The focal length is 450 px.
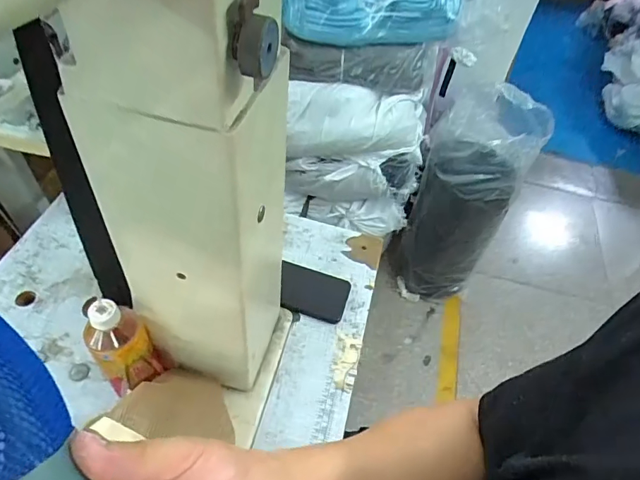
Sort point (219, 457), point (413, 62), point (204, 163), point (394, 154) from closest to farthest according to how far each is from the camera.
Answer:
1. point (219, 457)
2. point (204, 163)
3. point (413, 62)
4. point (394, 154)

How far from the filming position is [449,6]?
0.92m

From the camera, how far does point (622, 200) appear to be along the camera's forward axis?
2.00 m

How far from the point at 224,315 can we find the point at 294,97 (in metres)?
0.85

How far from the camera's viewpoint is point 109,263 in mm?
489

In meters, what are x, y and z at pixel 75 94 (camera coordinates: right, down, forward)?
(-0.179, -0.107, 0.332)

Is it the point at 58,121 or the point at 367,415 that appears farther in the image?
the point at 367,415

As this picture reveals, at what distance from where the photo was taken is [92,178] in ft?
1.30

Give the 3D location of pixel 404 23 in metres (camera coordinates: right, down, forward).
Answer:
(0.181, -0.461, 0.968)

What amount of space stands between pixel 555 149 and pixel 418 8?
137.0 cm

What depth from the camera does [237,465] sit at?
0.26 metres

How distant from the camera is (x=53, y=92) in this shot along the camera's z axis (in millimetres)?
334

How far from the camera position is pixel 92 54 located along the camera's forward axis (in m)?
0.30

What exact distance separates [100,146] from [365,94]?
0.89 metres

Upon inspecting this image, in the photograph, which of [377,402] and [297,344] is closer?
[297,344]

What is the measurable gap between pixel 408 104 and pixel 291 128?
32.3cm

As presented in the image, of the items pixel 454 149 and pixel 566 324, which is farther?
pixel 566 324

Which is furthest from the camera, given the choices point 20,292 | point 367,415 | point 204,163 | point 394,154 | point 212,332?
point 367,415

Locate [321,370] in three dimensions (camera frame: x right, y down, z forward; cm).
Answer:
(0.2, 19.8, 68.8)

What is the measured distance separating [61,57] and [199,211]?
14.8cm

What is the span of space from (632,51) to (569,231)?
808 millimetres

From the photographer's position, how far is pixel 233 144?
1.084 feet

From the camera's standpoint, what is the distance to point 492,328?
1605 millimetres
